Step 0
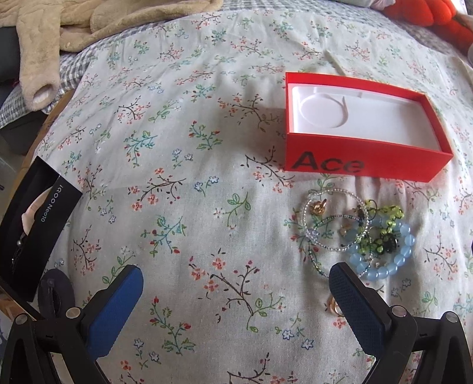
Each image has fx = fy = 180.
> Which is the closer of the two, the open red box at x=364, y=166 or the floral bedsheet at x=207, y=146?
the open red box
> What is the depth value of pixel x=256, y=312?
15.5 centimeters
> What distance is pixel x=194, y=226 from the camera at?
19.3 centimeters
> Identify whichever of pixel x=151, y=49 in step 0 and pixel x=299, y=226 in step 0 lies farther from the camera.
pixel x=151, y=49 in step 0
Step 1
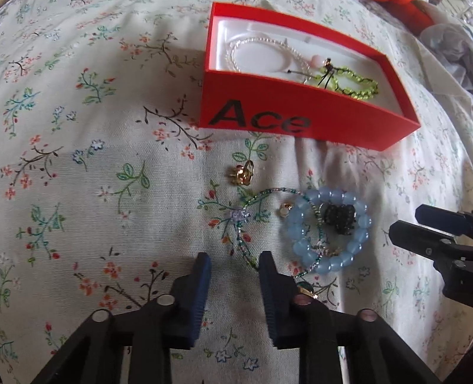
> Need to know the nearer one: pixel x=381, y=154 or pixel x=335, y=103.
pixel x=335, y=103
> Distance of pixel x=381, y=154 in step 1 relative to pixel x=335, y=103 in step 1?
10.3 centimeters
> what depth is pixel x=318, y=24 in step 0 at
33.0 centimeters
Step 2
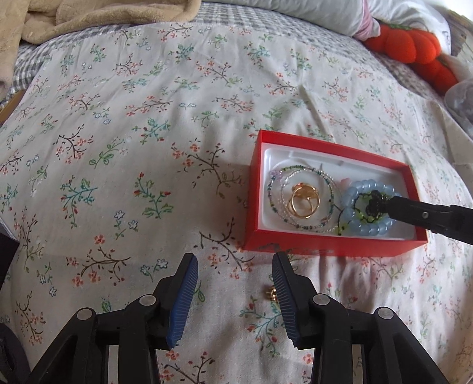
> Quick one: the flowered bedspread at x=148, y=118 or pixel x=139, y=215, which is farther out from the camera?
the flowered bedspread at x=148, y=118
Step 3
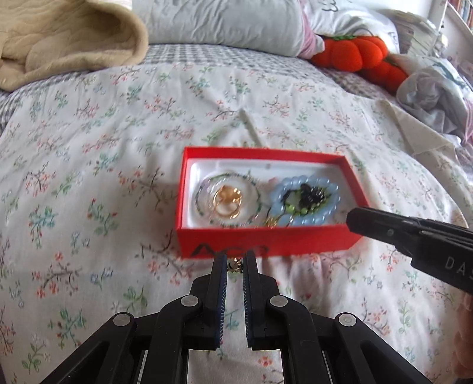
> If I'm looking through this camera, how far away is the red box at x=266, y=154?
22.2 centimeters
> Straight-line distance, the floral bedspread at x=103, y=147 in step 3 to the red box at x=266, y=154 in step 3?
22.5 centimeters
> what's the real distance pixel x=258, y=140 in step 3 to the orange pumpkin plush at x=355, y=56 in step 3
65.5 centimeters
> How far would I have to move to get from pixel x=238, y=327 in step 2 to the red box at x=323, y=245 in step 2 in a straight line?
9.6 centimeters
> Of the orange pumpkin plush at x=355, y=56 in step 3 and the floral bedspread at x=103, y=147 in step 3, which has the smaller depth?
the floral bedspread
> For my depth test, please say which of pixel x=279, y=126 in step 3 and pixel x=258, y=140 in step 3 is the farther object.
pixel x=279, y=126 in step 3
